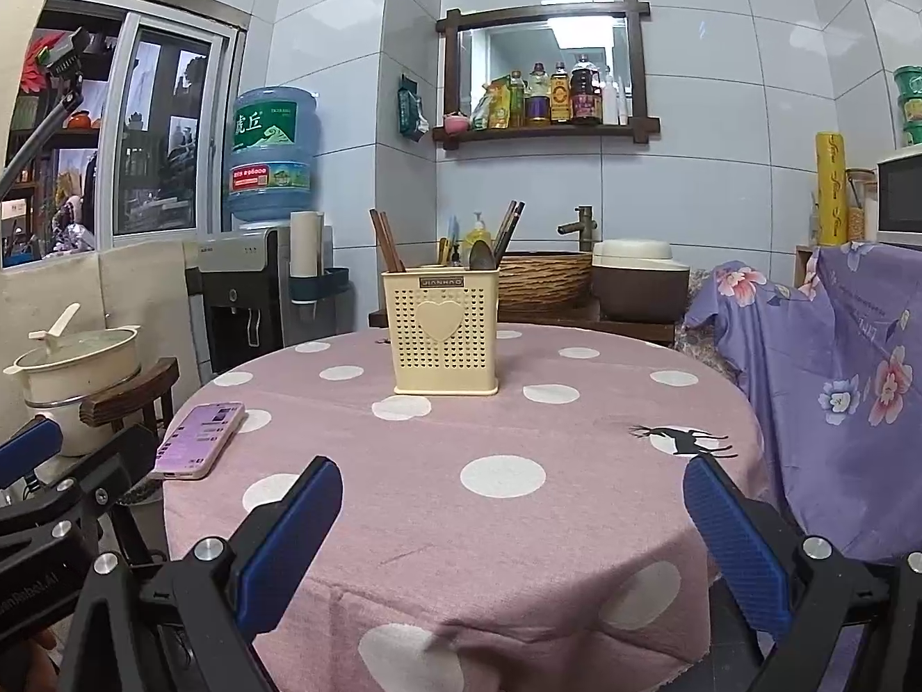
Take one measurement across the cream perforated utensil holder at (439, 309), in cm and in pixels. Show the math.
Physical size: about 13.1 cm
Edges: (389, 331), (495, 331)
Apparent size = 495 - 389 = 106 px
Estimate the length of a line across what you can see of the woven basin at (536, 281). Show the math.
Physical size: about 14.3 cm
Edges: (545, 252), (545, 309)
Apparent size = 309 - 252 = 57 px
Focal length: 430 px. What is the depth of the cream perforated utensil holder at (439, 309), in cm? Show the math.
Distance from the camera = focal length * physical size / apparent size = 430 * 13.1 / 106 = 53.1 cm
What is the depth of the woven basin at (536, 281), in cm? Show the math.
Distance from the camera = focal length * physical size / apparent size = 430 * 14.3 / 57 = 107.9 cm
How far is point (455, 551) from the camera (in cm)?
25.4
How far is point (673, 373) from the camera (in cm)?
60.8
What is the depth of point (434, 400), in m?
0.515
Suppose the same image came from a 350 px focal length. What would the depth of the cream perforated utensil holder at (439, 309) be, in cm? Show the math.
Distance from the camera = focal length * physical size / apparent size = 350 * 13.1 / 106 = 43.3 cm
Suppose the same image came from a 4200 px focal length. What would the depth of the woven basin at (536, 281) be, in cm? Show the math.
Distance from the camera = focal length * physical size / apparent size = 4200 * 14.3 / 57 = 1053.7 cm
